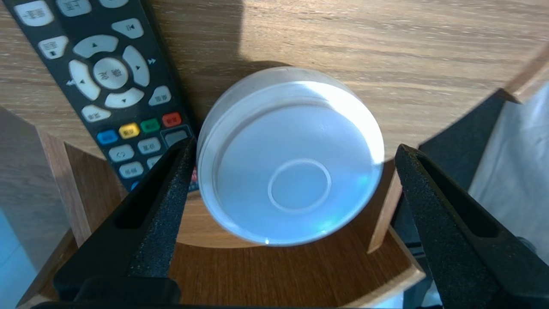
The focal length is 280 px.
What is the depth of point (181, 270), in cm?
29.5
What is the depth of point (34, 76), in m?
0.129
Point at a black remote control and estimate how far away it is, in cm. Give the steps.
Pixel: (107, 81)
Edge pixels: (65, 95), (160, 33)
Size in the image = sqrt((160 - 65)**2 + (95 - 33)**2) = 113 px
True size ~ 4.9 cm
Depth = focal length * true size / size in the image = 280 * 4.9 / 113 = 12.1 cm
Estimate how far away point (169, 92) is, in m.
0.125
